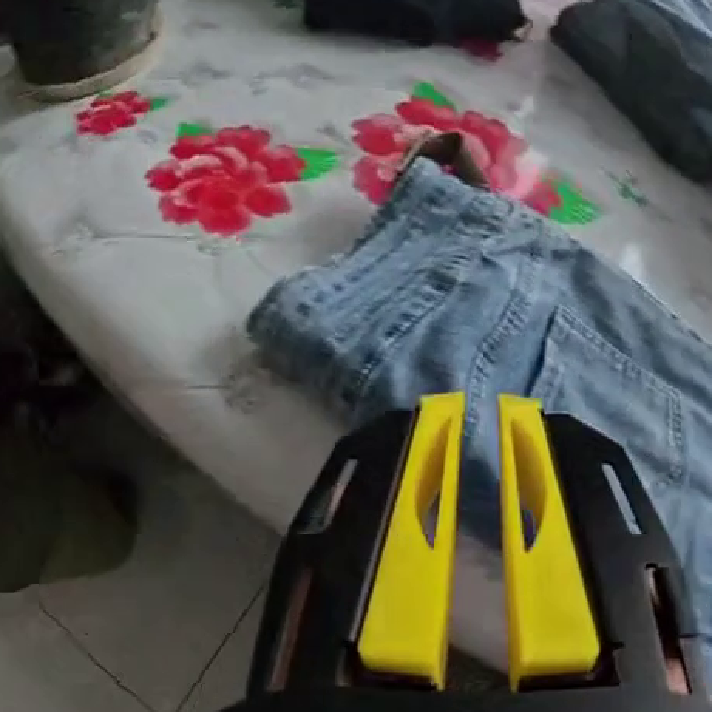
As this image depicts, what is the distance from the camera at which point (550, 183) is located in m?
0.392

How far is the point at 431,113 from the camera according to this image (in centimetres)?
40.8

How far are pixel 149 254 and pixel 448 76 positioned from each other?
379 mm

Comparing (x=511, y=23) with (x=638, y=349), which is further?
(x=511, y=23)

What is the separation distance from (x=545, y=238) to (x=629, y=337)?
10.3 cm

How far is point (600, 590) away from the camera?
58mm

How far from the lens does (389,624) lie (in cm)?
6.3

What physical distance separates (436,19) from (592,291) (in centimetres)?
38.3

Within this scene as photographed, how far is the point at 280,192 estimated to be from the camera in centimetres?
33.7

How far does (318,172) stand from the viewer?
0.352 m

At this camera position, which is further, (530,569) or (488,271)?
(488,271)

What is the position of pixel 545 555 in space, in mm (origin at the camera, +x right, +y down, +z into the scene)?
(33, 36, 68)

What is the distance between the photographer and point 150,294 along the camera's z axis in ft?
0.933

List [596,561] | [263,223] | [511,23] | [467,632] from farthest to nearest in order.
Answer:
[511,23]
[263,223]
[467,632]
[596,561]

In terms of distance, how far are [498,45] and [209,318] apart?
54.4cm

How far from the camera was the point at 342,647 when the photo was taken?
6.0 cm

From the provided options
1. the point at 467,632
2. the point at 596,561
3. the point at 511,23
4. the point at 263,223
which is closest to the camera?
the point at 596,561

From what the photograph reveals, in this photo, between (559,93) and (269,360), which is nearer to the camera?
(269,360)

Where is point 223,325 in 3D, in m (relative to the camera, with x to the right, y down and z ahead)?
(-0.086, -0.020, 0.281)

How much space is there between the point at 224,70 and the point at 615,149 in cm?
46.4

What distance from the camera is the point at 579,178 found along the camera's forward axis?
406 mm

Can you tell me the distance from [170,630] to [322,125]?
103.3 centimetres

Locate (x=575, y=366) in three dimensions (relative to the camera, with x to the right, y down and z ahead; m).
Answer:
(0.149, 0.005, 0.271)
